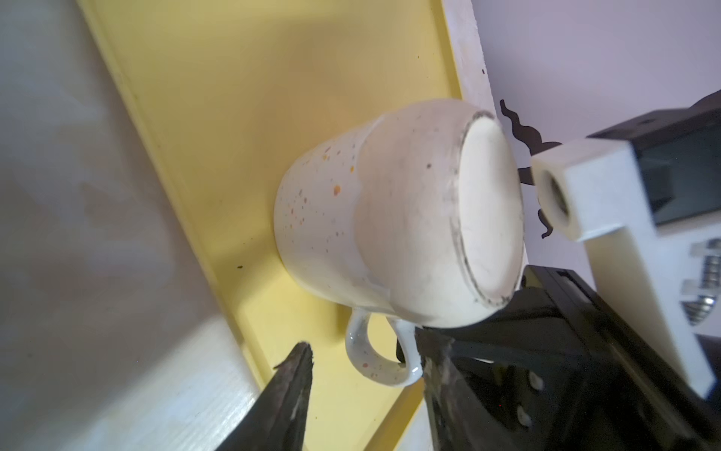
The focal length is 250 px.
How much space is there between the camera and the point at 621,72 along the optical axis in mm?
334

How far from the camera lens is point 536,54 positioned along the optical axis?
38.1cm

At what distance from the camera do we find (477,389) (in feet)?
0.445

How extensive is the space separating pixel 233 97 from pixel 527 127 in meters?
0.464

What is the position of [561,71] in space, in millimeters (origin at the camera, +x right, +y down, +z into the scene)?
(289, -196, 370)

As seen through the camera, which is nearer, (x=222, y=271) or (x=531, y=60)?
(x=222, y=271)

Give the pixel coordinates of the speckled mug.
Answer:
(389, 218)

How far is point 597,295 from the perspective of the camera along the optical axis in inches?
5.09

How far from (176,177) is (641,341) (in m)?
0.200

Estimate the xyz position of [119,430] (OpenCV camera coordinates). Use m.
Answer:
(-0.089, 0.073, 0.092)

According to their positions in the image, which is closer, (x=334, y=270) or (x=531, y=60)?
(x=334, y=270)

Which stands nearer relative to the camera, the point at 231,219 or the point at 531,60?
the point at 231,219

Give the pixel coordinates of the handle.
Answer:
(384, 363)

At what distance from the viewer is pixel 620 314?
11.3cm

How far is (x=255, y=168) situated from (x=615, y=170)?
0.475 ft

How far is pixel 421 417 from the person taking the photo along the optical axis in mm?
213

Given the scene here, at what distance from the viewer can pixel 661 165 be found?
0.079m

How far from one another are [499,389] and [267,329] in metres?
0.129

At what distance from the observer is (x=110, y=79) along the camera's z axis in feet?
0.308
